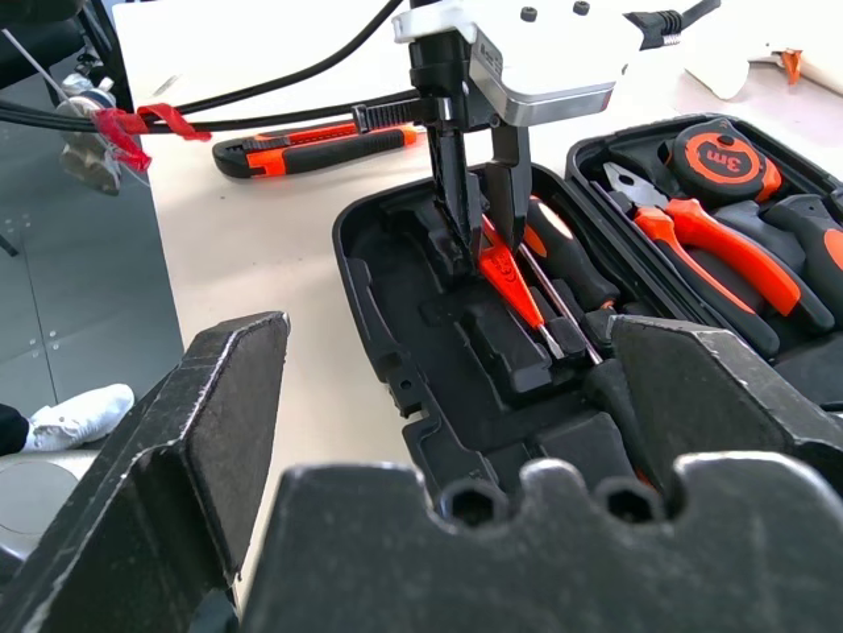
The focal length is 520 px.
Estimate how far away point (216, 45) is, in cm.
43.4
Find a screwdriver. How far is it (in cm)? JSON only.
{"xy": [498, 267], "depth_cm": 26.2}
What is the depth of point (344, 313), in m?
0.269
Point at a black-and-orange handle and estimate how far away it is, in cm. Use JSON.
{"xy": [656, 224], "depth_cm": 27.5}
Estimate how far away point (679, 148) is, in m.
0.314
